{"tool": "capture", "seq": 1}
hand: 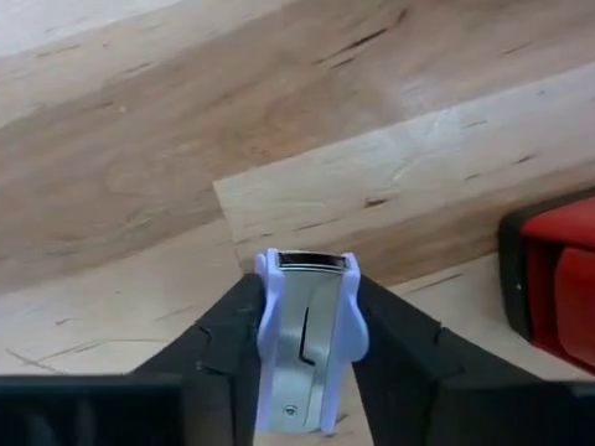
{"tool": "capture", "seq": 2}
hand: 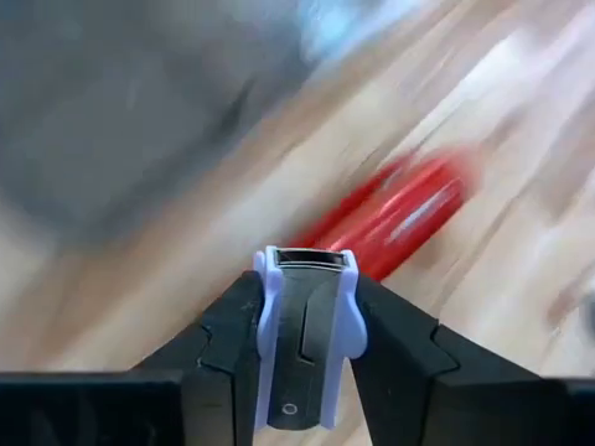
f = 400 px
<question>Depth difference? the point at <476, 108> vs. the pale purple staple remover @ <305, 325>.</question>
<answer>0.220 meters</answer>
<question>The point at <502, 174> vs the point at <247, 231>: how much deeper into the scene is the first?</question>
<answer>0.082 meters</answer>
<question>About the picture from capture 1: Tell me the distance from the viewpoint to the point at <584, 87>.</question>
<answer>0.114 meters</answer>
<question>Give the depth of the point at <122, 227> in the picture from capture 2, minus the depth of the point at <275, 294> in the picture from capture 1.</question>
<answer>0.110 meters</answer>
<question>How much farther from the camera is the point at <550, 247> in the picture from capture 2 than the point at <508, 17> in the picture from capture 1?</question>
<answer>0.209 meters</answer>
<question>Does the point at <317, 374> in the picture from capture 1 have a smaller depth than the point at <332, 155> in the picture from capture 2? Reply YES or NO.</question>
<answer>YES</answer>
